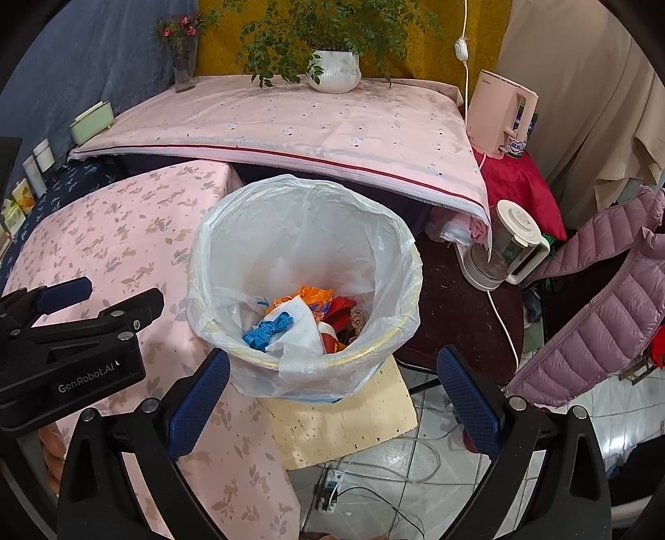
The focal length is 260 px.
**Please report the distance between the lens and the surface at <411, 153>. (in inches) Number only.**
14.6

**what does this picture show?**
a robot gripper's view of a room with a lined trash bin holding some colorful rubbish, surrounded by cloth-covered tables, plants, kitchen appliances and a jacket.

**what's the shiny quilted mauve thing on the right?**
a puffer jacket

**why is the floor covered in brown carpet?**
it isn't carpet, the floor is pale shiny tile.

